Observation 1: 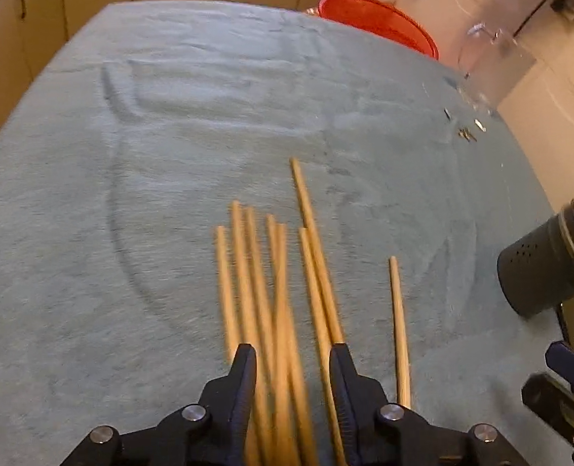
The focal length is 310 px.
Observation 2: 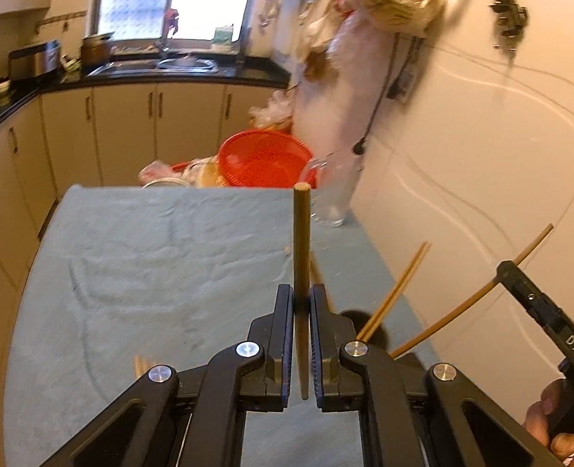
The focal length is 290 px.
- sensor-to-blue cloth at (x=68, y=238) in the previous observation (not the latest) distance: 6.4 inches
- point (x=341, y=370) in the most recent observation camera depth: 2.9 inches
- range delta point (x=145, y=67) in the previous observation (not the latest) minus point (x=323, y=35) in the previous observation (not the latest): -5.1 inches
